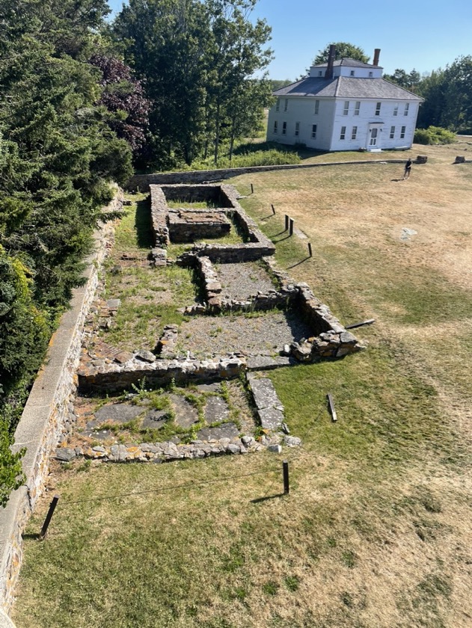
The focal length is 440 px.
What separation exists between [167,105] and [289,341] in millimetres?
27825

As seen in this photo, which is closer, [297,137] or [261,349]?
[261,349]

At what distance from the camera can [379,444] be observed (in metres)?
8.18

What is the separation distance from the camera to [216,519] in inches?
256

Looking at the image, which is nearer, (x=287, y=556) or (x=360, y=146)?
(x=287, y=556)

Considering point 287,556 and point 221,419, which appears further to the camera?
point 221,419

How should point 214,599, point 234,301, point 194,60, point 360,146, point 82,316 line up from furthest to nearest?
point 360,146 → point 194,60 → point 234,301 → point 82,316 → point 214,599

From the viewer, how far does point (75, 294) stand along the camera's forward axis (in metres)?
11.7

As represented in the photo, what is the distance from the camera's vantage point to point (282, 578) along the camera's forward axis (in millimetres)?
5672

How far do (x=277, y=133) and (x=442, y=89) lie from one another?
32.4 m

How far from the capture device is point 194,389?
392 inches

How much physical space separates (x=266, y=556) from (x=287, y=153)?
3510cm

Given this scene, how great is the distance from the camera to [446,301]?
1348 centimetres

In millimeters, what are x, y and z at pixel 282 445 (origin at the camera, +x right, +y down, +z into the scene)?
(865, 2462, 8227)

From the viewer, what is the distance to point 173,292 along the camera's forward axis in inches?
572

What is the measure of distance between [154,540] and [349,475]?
3.34 meters

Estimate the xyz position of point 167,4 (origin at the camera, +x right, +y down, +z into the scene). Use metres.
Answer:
(-5.40, -24.62, 35.03)

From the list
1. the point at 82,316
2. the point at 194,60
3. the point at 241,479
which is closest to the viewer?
the point at 241,479

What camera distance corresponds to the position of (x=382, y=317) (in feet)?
41.4

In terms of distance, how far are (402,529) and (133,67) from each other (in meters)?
36.9

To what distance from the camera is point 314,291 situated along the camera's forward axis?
46.9 ft

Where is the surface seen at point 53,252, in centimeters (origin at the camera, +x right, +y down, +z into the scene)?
(-376, -127, 909)

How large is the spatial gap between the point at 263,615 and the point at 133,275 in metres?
12.3
